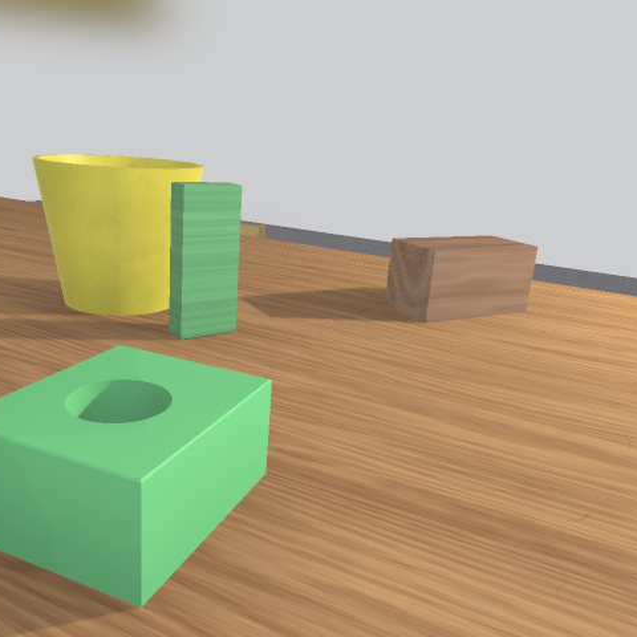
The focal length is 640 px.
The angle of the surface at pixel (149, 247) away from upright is 10°.
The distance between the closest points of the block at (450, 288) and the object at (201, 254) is 11.1 cm.
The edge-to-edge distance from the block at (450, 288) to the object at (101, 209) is 11.8 cm.
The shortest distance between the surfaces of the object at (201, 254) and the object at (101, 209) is 2.1 cm.
